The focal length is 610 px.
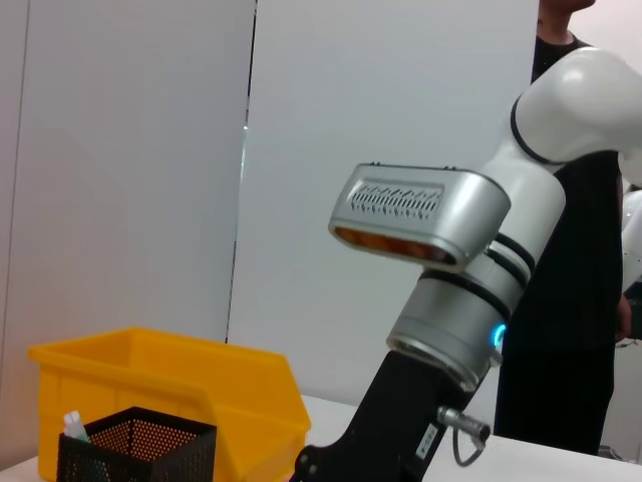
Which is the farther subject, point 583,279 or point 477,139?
point 583,279

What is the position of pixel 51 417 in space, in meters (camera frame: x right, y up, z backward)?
(-0.226, -0.150, -0.532)

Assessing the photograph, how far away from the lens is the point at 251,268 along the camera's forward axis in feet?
3.016

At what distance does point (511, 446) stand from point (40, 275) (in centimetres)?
56.6

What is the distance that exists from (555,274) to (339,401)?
0.473 meters

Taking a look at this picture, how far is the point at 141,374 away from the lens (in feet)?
1.603

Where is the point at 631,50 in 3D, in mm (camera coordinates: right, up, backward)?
(1094, 663, -2119)

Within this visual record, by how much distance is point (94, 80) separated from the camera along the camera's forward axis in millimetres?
633

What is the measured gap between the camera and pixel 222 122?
33.87 inches

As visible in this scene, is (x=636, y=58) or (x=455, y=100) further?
(x=636, y=58)

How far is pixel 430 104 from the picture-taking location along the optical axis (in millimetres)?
834

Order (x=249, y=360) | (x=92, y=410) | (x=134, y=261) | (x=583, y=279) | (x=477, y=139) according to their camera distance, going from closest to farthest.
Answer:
(x=92, y=410) → (x=249, y=360) → (x=134, y=261) → (x=477, y=139) → (x=583, y=279)

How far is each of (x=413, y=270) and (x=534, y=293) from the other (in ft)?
1.187

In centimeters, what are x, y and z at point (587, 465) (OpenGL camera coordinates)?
(31.3, -25.4, -70.5)

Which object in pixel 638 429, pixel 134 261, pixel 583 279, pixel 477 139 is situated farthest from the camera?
pixel 638 429

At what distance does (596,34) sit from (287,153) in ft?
5.662

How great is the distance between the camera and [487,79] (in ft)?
2.663

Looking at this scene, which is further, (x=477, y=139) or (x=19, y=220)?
(x=477, y=139)

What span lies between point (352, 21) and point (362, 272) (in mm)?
355

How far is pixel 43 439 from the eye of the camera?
0.540 m

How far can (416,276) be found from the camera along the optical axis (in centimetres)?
84.4

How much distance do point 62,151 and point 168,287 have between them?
0.789 ft

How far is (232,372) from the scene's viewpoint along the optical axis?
1.976 ft
